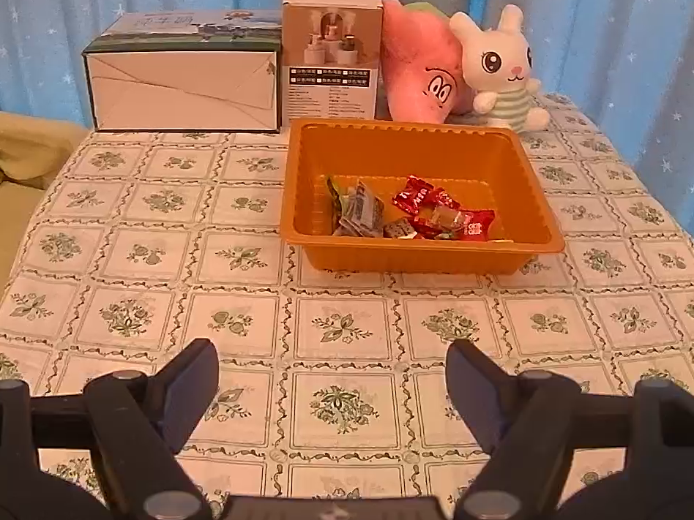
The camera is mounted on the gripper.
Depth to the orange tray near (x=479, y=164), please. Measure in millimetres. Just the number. 662
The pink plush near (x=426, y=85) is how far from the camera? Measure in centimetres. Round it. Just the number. 74
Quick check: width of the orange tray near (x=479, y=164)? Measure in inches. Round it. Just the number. 11
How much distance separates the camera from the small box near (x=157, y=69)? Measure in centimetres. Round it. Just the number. 70
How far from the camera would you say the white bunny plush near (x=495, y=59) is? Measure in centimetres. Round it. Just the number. 71
